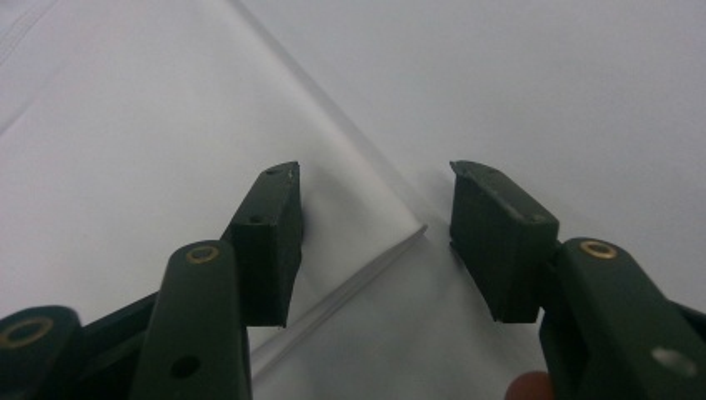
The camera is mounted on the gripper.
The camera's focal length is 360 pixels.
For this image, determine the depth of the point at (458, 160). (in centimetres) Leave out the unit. 11.0
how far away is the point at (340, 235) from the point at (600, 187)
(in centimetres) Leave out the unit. 7.9
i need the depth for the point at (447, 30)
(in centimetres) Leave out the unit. 12.9
